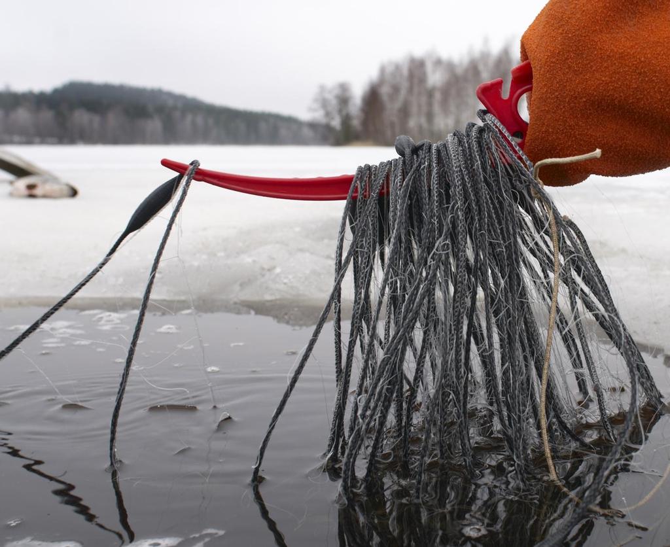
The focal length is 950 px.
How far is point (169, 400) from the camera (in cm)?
82.7
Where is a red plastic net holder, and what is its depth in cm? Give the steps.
Location: (343, 182)
Opposite edges: (163, 165), (530, 88)
Size in pixels = √((530 - 163)² + (165 - 88)²) = 375 px
Actual size ≈ 28.0 cm
Distance = focal length × actual size / size in pixels = 950 × 28.0 / 375 = 70.9 cm
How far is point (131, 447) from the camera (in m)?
0.73
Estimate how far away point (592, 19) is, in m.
0.65
